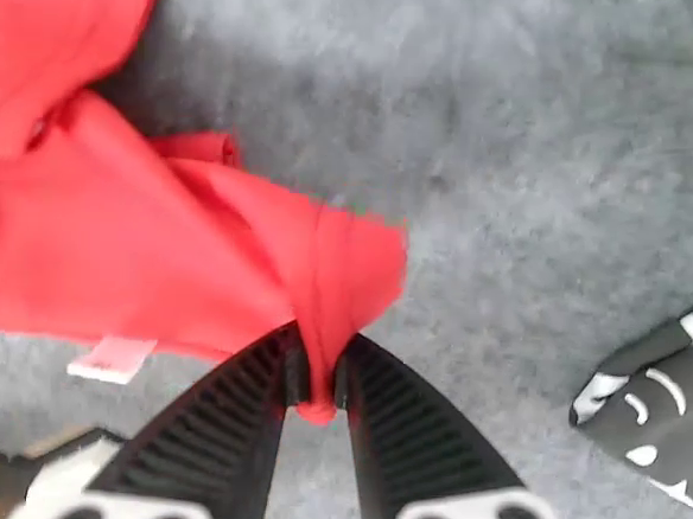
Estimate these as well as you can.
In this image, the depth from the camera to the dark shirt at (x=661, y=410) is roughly 0.19 m.
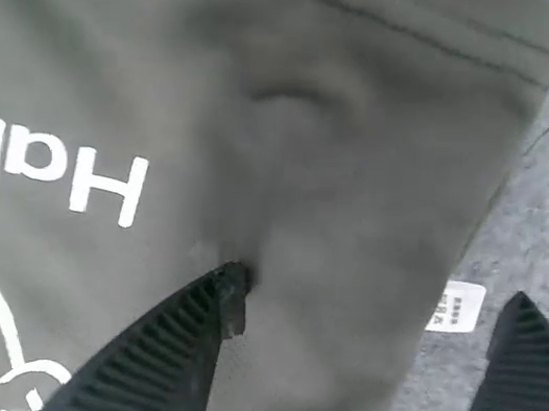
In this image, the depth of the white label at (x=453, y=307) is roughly 0.15 m.
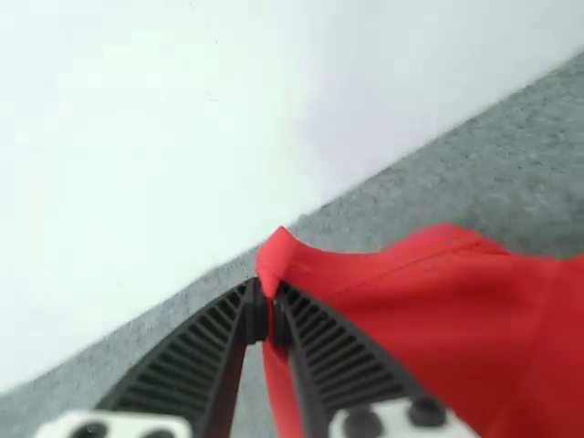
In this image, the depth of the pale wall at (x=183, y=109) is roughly 0.30 m.
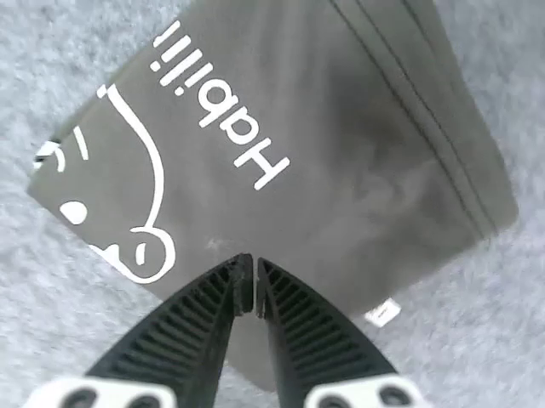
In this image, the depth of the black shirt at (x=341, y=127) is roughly 0.17 m.
